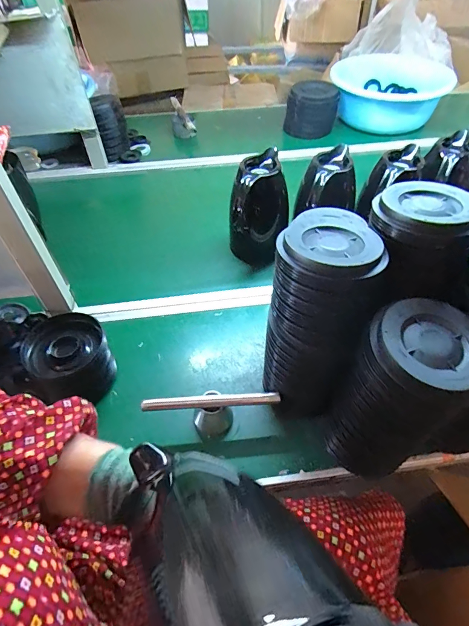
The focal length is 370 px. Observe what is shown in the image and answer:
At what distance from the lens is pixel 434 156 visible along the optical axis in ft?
2.52

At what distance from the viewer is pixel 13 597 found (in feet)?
0.72

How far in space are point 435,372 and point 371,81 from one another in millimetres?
1344

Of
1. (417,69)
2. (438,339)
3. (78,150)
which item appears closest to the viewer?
(438,339)

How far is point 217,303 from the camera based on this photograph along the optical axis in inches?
29.59

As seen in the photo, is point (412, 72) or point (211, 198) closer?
point (211, 198)

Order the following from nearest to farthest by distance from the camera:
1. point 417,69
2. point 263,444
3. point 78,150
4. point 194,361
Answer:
point 263,444 < point 194,361 < point 78,150 < point 417,69

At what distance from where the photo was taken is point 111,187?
1.07 meters

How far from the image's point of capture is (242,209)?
2.342 feet

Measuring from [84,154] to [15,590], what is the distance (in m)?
1.09

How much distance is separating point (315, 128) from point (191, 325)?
862mm

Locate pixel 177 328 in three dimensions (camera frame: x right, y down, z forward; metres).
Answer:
(-0.108, 0.029, 0.717)

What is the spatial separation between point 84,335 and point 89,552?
0.32 metres

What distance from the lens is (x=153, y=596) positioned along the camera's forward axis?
0.930 feet

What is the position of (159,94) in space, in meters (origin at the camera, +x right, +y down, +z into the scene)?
(-0.351, -1.017, 1.738)

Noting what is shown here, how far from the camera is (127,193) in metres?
1.09

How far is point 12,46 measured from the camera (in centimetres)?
76.0

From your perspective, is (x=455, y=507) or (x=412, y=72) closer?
(x=455, y=507)

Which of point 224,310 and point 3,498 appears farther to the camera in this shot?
point 224,310

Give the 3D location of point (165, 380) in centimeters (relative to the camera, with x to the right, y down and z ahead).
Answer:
(-11.8, 11.7, 64.6)

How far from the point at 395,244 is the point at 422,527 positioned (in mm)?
666

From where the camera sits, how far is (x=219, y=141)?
1.22 m

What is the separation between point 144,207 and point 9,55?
18.01 inches
